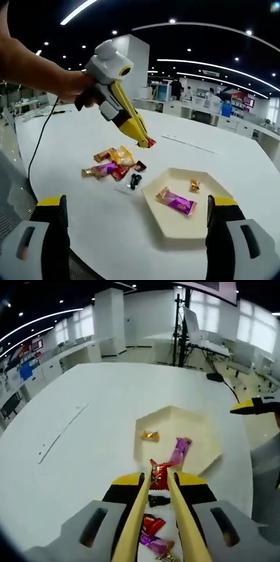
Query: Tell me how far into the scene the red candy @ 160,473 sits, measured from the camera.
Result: 126 mm
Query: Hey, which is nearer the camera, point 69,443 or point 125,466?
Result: point 125,466
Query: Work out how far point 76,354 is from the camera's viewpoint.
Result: 2440 mm
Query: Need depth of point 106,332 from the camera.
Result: 3278 mm
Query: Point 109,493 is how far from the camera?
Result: 74 mm
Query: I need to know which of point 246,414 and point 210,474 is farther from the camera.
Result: point 210,474
